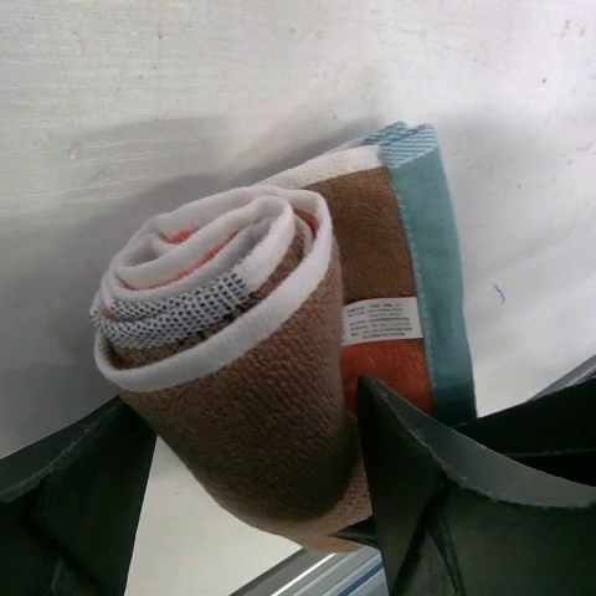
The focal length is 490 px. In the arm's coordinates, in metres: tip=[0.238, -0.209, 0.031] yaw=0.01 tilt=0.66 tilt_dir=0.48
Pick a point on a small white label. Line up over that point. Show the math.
Small white label: pixel (381, 319)
Spot straight below the gripper: (259, 381)
Gap right in the picture ~ 0.043 m
Gap up in the picture ~ 0.011 m
Picture right, in the arm's axes = (cos(yaw), sin(yaw)) = (cos(0.01), sin(0.01)) = (1.000, 0.010)
Picture up, in the arm's axes = (-sin(yaw), cos(yaw)) = (-0.010, 1.000)
Move = gap right * picture right + gap up * picture up = 0.043 * (1.000, 0.010) + 0.011 * (-0.010, 1.000) = (0.043, 0.011) m
New position = tip + move = (0.238, -0.209) + (0.043, 0.011) = (0.281, -0.198) m
Distance to move = sqrt(0.043**2 + 0.011**2) = 0.044 m
Lined up before moving (within 0.02 m)? 0.044 >= 0.02, so no
